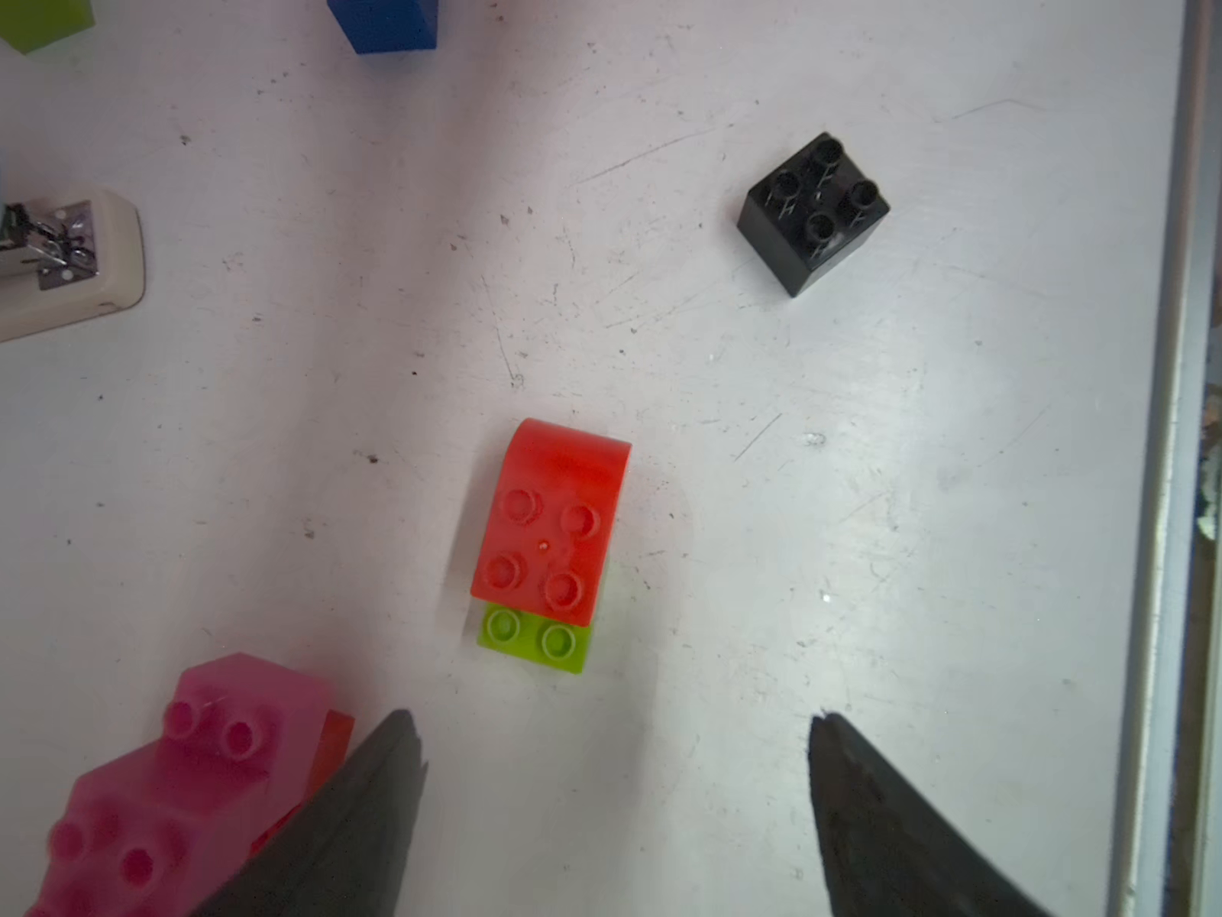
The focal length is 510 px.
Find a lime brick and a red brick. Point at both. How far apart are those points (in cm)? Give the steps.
Lime brick: at (535, 641), depth: about 14.4 cm
Red brick: at (551, 523), depth: about 13.4 cm
Gap across the image: about 3.3 cm
Depth gap = 14.4 - 13.4 = 1.0 cm
Distance = sqrt(gap across the image^2 + depth gap^2) = sqrt(3.3^2 + 1.0^2) = 3.4 cm
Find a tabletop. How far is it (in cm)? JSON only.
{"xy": [269, 477], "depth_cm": 17.5}
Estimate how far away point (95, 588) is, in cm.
17.4
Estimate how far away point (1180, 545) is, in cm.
15.7
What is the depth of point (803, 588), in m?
0.161
